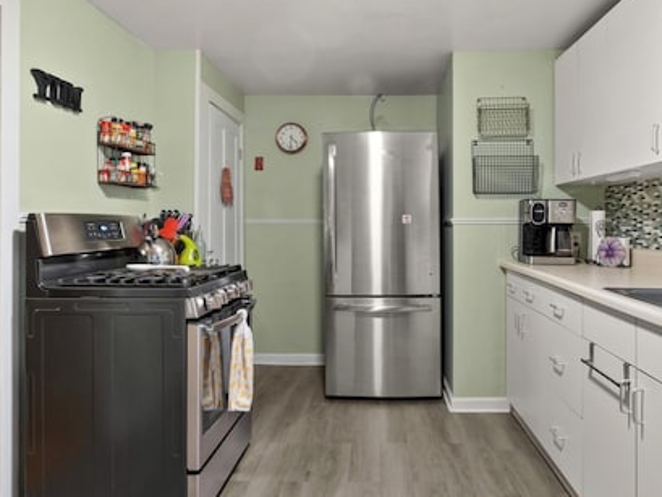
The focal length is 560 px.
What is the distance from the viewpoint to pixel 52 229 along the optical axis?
2.24m

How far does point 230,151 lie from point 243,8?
1583 millimetres

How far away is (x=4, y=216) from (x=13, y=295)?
306 mm

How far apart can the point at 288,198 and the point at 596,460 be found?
3.34 metres

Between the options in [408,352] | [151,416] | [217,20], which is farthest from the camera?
[408,352]

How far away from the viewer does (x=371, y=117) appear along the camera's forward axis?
470 cm

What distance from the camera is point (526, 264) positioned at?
3.11 metres

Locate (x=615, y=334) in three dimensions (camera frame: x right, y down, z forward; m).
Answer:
(0.92, 0.28, 1.76)

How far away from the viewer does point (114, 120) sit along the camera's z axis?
294 centimetres

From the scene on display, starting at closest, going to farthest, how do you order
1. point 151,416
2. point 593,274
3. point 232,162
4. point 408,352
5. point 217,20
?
point 151,416, point 593,274, point 217,20, point 408,352, point 232,162

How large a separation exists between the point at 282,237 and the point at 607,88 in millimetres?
2881

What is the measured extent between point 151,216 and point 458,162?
75.5 inches

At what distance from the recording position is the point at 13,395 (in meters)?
2.23

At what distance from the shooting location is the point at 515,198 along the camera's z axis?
347cm

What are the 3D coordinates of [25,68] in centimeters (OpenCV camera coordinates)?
(-121, -71, 233)

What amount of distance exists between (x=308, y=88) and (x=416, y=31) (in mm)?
1487

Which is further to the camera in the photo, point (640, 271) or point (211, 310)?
point (640, 271)

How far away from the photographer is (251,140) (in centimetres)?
479

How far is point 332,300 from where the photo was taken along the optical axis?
378 cm

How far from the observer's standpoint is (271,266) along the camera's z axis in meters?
4.80

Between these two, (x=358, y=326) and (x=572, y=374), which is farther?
(x=358, y=326)

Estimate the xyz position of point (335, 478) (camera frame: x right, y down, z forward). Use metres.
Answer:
(0.03, 1.06, 2.57)
